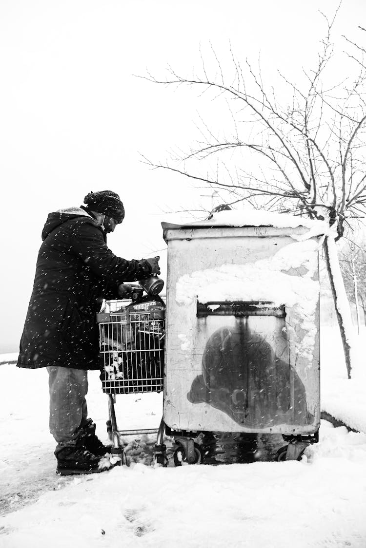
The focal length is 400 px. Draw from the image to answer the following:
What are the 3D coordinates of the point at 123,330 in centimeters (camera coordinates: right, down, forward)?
(-41, 40, 281)

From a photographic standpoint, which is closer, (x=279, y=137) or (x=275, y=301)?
(x=275, y=301)

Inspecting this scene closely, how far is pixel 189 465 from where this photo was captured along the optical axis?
8.58ft

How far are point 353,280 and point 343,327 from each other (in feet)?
73.2

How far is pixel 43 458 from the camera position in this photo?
3.22 metres

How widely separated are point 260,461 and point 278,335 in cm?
92

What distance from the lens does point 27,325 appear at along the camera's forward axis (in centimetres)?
280

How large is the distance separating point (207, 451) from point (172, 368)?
83 cm

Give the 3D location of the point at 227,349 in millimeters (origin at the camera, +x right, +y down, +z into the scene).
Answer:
(286, 488, 2592)

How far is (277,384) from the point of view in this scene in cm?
256

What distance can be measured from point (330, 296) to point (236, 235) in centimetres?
3256

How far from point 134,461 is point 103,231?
5.68 ft

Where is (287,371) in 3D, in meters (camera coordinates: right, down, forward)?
(0.66, 0.62, 2.56)

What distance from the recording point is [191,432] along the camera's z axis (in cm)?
265

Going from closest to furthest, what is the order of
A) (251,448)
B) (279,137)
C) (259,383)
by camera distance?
(259,383)
(251,448)
(279,137)

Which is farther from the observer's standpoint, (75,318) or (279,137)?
(279,137)

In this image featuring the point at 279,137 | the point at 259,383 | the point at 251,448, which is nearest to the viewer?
the point at 259,383

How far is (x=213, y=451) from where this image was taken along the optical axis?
9.93 ft

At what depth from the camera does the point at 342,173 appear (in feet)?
17.5

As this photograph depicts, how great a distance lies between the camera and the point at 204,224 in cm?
265

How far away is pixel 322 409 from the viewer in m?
3.72

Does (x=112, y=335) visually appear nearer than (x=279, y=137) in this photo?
Yes

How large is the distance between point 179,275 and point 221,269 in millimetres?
280
